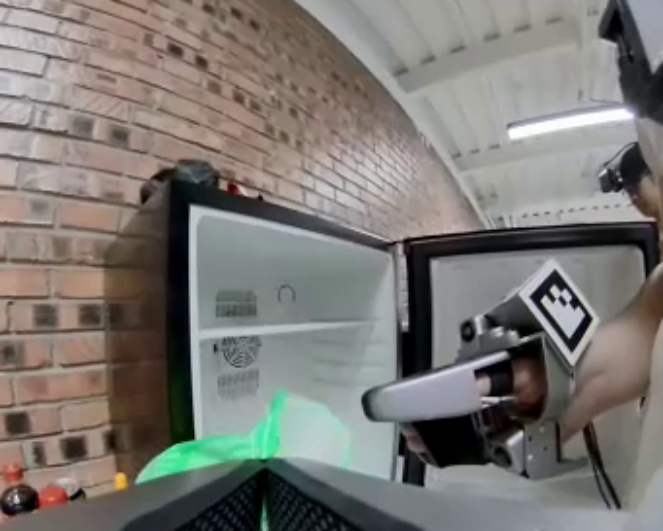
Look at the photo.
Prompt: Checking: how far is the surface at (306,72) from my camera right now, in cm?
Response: Around 109.2cm

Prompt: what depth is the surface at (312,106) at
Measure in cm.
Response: Around 108.1cm

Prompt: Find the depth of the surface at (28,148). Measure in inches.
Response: Around 13.0in

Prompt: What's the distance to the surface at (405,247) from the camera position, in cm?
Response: Around 50.3cm

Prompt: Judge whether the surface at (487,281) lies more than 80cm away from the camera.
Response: No

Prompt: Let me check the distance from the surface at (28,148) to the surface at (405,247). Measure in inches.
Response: Around 26.5in

